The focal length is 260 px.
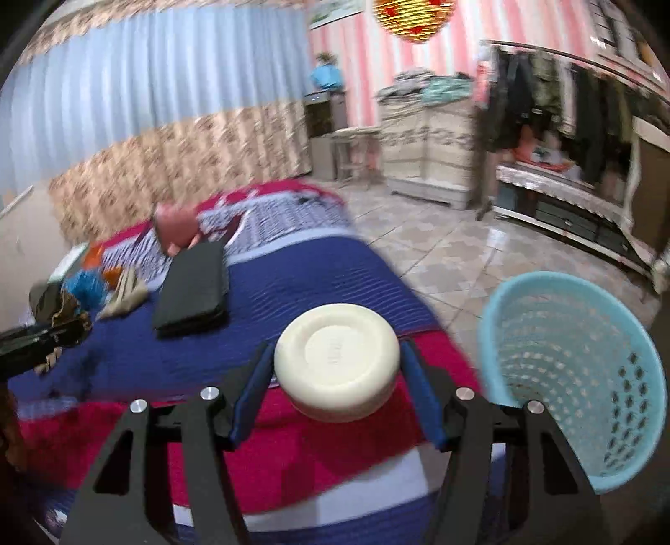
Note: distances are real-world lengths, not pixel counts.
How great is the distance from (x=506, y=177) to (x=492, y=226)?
1.234ft

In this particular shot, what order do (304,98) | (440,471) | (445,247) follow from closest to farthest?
(440,471), (445,247), (304,98)

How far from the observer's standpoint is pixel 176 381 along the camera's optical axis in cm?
15.4

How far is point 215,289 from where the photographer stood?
0.225 m

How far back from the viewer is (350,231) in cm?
33.2

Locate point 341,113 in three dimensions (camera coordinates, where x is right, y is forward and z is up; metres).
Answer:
(0.061, 2.392, 1.740)

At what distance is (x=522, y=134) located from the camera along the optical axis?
4.494 feet

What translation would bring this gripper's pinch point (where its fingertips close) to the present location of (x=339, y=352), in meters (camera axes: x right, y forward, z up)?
(0.000, -0.021, 0.004)

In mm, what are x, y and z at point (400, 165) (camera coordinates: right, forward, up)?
(516, 1885, 875)

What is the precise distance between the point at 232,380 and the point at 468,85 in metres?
2.010

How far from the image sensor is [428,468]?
0.334ft

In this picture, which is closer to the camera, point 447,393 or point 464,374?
point 447,393

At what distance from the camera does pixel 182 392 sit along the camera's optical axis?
14.5 centimetres

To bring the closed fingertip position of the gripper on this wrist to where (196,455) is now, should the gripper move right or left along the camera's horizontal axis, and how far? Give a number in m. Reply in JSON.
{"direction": "left", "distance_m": 0.035}

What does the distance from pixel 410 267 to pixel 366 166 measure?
1725 millimetres

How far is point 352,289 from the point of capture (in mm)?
233

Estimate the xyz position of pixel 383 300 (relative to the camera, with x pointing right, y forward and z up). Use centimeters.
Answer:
(4.1, 22.0, -2.1)

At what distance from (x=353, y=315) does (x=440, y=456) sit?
3.68 inches

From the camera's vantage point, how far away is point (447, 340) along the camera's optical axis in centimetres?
18.4

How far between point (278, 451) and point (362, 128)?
100.77 inches

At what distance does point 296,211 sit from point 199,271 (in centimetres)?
18.5

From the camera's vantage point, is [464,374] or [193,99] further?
[193,99]

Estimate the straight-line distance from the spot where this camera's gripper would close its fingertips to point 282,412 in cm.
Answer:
5.7

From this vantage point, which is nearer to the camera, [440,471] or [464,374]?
[440,471]

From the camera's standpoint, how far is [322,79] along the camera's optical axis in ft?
7.110

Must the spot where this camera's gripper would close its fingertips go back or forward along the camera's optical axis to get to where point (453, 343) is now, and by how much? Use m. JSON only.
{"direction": "forward", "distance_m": 0.054}

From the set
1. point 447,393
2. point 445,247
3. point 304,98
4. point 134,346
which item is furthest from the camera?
point 304,98
